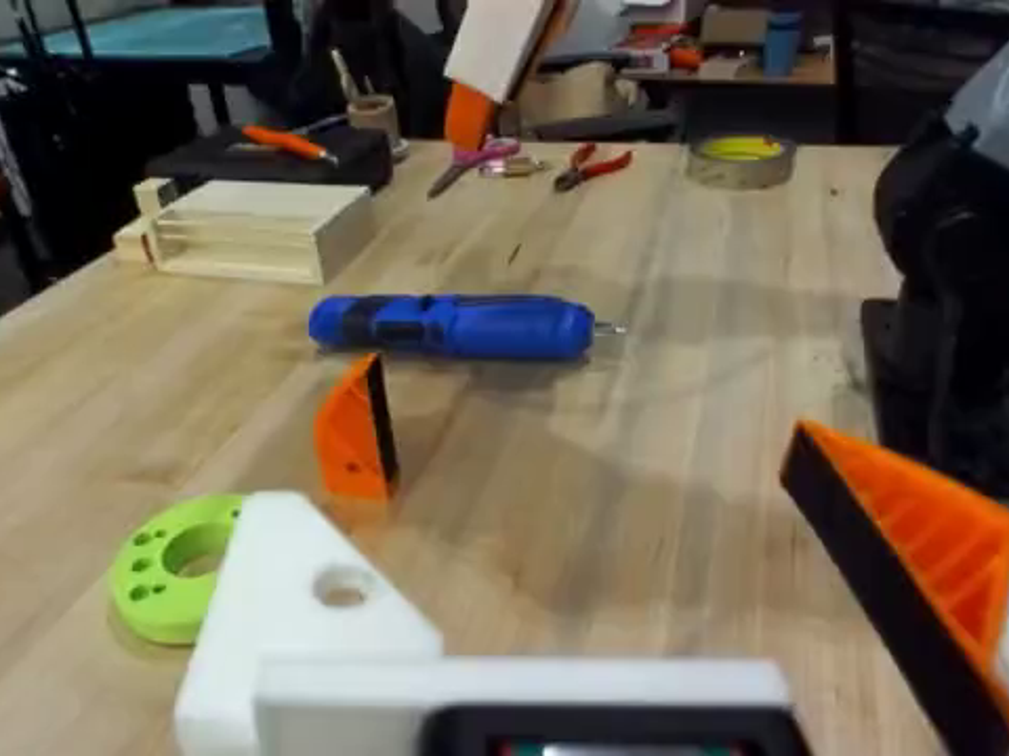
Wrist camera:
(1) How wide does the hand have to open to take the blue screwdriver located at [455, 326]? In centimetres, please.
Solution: 4.4 cm
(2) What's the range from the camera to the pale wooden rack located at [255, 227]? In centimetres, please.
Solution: 69.4 cm
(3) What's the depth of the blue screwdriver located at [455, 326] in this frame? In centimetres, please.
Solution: 52.6 cm
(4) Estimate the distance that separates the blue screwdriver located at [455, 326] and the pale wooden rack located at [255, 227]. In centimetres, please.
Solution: 26.6 cm
